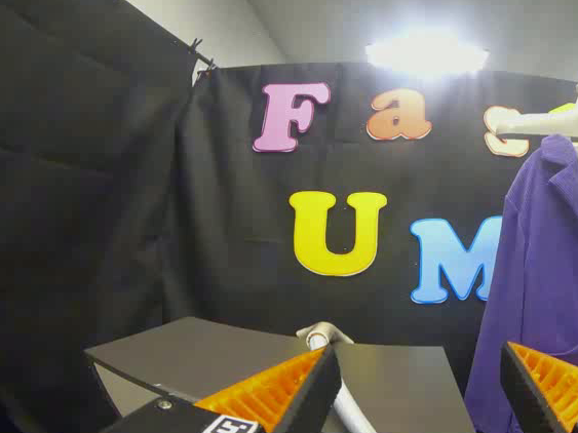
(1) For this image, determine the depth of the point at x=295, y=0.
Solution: 85.3 inches
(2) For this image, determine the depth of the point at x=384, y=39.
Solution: 108.3 inches
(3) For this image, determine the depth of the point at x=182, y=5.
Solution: 53.2 inches
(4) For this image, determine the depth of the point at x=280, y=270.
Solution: 42.7 inches
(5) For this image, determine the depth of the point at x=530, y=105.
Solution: 39.5 inches
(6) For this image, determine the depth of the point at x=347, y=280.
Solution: 41.2 inches
